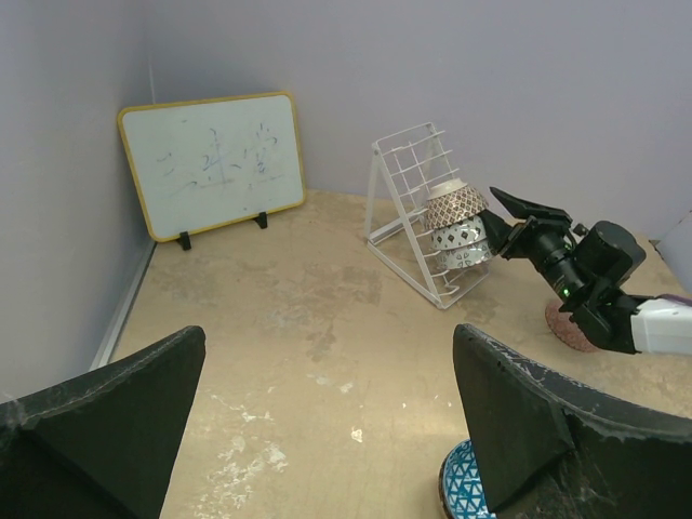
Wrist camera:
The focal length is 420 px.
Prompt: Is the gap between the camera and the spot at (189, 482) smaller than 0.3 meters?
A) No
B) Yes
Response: A

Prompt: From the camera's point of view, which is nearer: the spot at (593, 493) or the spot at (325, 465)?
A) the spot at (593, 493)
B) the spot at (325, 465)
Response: A

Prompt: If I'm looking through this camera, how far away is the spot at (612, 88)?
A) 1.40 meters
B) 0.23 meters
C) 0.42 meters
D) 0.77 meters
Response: D

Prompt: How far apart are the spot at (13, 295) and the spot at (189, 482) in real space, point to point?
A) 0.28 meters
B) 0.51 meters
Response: A

